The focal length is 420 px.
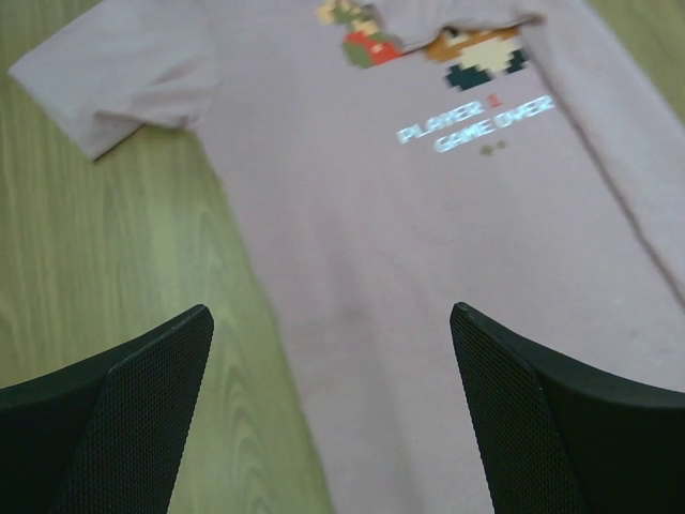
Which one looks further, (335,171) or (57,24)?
(57,24)

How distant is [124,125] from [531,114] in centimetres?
35.6

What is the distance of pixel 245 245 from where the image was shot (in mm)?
334

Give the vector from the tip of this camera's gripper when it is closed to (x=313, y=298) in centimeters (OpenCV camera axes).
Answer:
(-1.9, 1.0, 17.4)

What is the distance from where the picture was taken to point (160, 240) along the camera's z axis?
33.7cm

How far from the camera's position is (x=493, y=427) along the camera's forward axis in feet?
0.356

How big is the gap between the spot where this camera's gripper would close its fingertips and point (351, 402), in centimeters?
17.6

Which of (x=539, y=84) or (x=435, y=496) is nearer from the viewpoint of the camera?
(x=435, y=496)

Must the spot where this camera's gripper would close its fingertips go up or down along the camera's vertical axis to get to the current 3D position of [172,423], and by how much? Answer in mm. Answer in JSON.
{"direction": "down", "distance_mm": 26}

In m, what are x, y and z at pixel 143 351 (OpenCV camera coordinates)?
(-0.049, 0.023, 0.102)

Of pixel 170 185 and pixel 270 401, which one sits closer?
pixel 270 401

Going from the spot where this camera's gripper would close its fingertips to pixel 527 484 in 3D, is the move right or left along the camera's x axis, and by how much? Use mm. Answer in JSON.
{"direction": "right", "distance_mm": 45}

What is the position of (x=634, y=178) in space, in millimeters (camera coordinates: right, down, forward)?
(247, -69, 356)

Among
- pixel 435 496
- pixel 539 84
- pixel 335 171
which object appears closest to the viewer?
pixel 435 496

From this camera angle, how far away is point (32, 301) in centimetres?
32.2

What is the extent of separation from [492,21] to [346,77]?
14.9cm

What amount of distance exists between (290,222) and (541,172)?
216mm

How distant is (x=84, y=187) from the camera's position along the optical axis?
34.9 cm

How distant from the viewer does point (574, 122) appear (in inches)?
14.56

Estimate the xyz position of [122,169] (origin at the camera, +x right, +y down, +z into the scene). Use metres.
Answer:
(-0.189, -0.076, 0.354)

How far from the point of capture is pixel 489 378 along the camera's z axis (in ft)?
0.362

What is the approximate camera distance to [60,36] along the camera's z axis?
0.391 meters

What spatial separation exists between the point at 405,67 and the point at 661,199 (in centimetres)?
24.9

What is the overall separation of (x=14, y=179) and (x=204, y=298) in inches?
7.84

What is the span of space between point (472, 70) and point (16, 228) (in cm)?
41.5

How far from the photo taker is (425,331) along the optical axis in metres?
0.318

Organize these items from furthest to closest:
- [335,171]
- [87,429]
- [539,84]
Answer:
[539,84] > [335,171] > [87,429]
